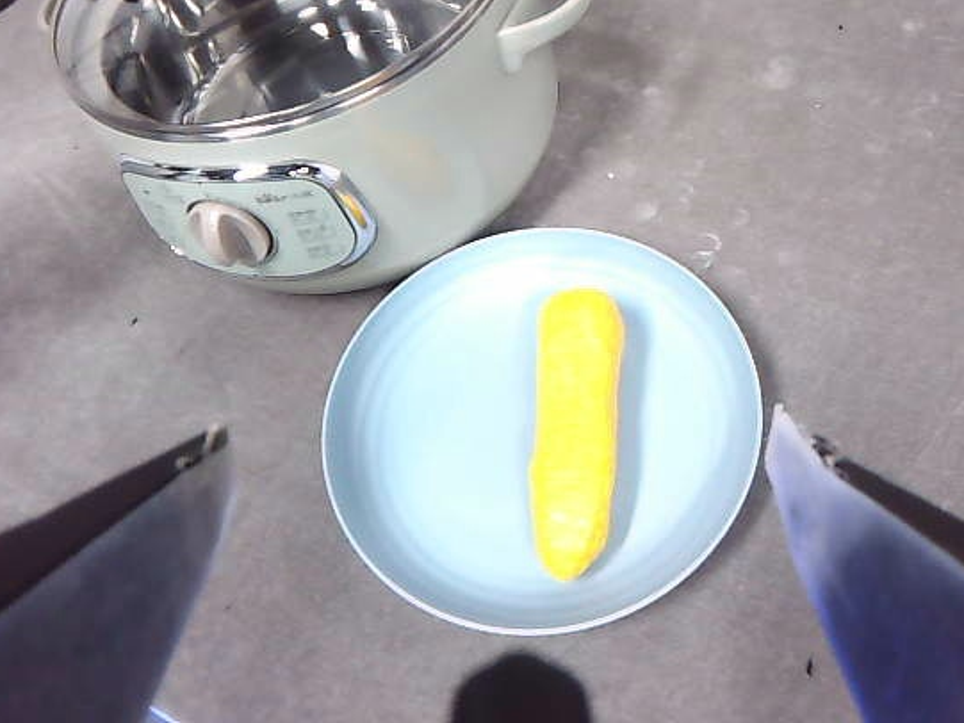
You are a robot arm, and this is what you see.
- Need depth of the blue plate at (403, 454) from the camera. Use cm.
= 37.8
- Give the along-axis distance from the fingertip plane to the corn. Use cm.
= 17.9
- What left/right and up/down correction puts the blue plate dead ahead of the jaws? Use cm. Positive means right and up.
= [-4.8, -13.5]
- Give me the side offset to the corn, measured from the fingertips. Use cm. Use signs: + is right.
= +2.9
